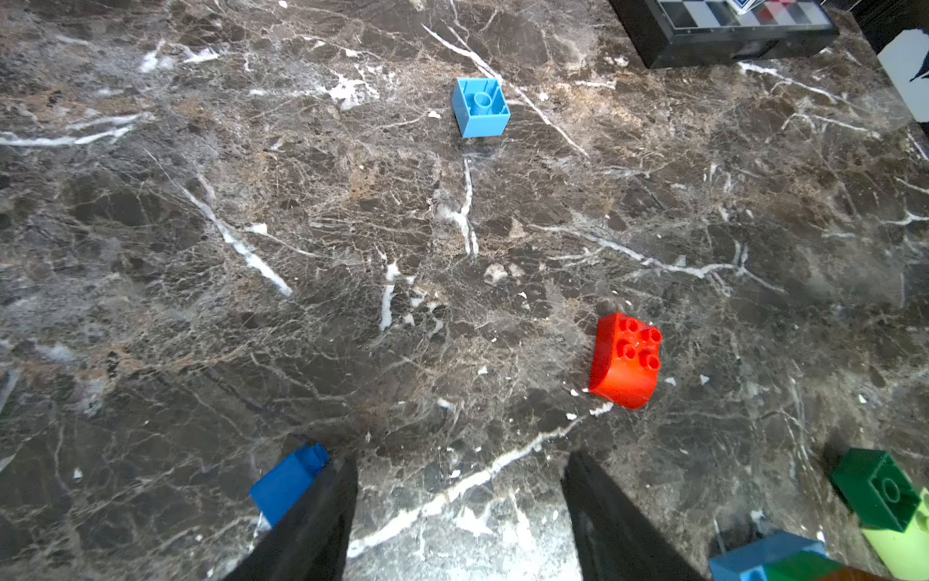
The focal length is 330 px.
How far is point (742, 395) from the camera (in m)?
0.230
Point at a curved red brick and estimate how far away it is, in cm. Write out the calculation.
Pixel: (626, 359)
Opposite edges: (619, 405), (633, 318)
Apparent span = √((633 - 619)² + (405 - 318)²) = 88 px
Real span ≈ 5.1 cm
Depth = focal length × real span / apparent span = 330 × 5.1 / 88 = 19.1 cm
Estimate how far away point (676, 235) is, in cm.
26.3
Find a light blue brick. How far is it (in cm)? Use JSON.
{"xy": [480, 106], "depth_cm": 22.7}
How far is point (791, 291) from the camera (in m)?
0.273
